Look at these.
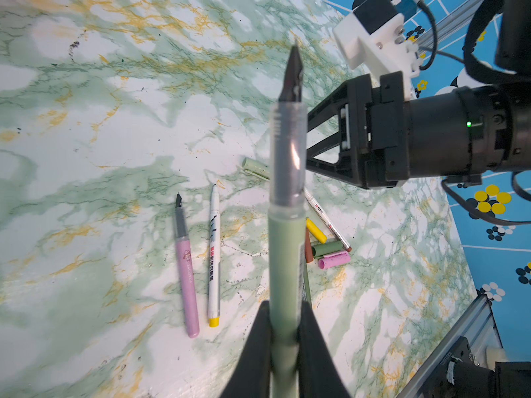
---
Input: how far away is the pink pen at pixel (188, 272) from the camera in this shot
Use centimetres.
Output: 21.6 centimeters
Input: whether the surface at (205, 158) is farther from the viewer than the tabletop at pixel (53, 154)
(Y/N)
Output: Y
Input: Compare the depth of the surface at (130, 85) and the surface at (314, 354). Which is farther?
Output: The surface at (130, 85)
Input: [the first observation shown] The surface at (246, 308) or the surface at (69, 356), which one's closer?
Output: The surface at (69, 356)
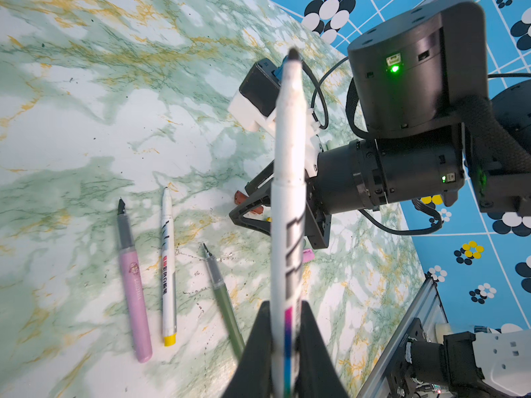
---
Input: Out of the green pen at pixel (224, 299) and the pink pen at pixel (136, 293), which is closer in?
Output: The pink pen
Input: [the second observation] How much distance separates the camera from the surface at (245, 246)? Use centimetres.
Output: 27.8 centimeters
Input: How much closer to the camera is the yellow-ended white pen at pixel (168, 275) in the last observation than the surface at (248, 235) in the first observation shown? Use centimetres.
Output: 5.3 centimeters
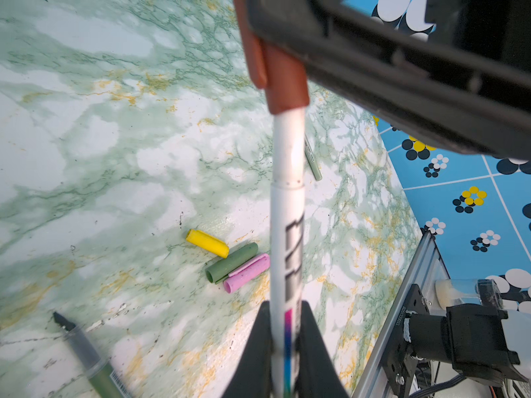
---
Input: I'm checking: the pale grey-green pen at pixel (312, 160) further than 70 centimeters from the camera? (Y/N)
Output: N
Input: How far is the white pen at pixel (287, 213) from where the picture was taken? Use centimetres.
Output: 6.0 centimeters
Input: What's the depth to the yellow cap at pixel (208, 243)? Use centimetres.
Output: 21.6 centimeters
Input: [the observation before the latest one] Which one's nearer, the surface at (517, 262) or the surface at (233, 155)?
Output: The surface at (233, 155)
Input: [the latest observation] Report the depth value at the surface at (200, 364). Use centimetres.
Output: 20.0 centimeters
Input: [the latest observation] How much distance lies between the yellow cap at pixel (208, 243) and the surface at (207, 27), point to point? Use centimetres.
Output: 26.5 centimeters
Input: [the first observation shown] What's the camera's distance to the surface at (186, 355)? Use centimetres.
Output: 21.3 centimeters
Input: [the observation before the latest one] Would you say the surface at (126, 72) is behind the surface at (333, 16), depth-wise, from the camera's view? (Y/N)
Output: N
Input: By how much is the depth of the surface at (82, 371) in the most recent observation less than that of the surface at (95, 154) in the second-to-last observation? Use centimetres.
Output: 4.5 centimeters
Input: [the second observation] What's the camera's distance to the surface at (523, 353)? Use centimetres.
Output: 30.6 centimeters
